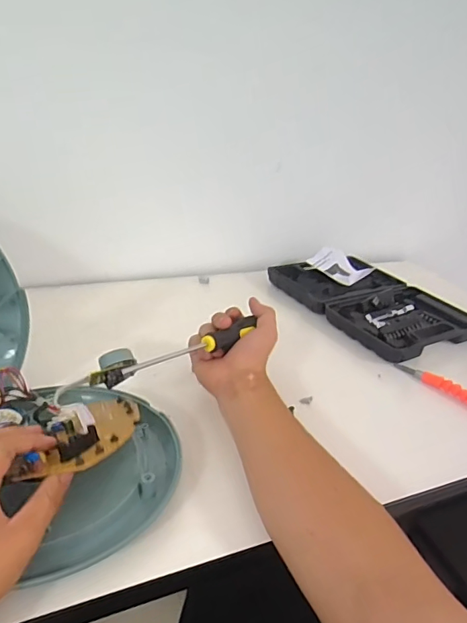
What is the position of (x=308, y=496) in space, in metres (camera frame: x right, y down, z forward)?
(0.060, 0.149, 0.370)

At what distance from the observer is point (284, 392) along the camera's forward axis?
0.59m

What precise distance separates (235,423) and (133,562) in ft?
0.49

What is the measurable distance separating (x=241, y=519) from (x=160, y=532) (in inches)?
2.78

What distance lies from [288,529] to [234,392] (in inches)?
6.60

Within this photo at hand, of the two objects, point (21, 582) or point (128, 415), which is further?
point (128, 415)

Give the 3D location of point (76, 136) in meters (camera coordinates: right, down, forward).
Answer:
(-0.321, -0.360, 1.107)

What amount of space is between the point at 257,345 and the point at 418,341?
0.27m

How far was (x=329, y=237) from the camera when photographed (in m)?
1.11

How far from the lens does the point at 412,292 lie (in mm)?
825

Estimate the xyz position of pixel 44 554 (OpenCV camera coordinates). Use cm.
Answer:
(-14.2, 18.4, 36.6)

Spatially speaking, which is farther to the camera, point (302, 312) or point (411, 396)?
point (302, 312)

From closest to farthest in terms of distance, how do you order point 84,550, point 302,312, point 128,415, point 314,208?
1. point 84,550
2. point 128,415
3. point 302,312
4. point 314,208

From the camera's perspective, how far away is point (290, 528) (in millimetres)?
363

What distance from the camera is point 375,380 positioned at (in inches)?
24.58

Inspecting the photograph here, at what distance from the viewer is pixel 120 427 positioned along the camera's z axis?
44.0 cm

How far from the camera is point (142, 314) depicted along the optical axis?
0.78 metres

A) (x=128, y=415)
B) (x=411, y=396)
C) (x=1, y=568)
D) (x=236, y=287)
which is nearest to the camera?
(x=1, y=568)

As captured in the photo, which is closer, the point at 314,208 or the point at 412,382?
the point at 412,382

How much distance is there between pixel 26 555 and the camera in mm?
341

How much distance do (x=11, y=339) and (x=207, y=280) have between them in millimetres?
396

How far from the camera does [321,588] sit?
32.2 cm

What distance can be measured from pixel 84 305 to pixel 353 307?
0.43 metres
